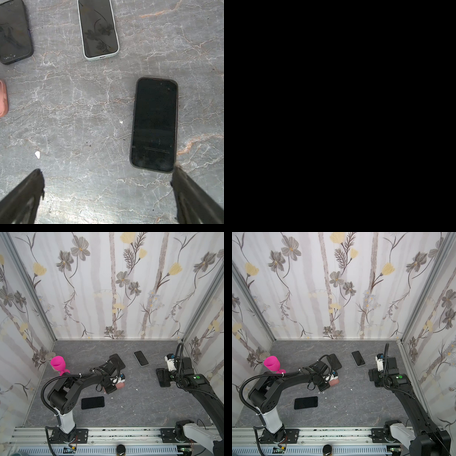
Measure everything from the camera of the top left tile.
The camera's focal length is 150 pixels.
Q1. More than 18 cm wide: is that true of the bare dark phone @ <154, 125>? Reply YES or NO.
A1. NO

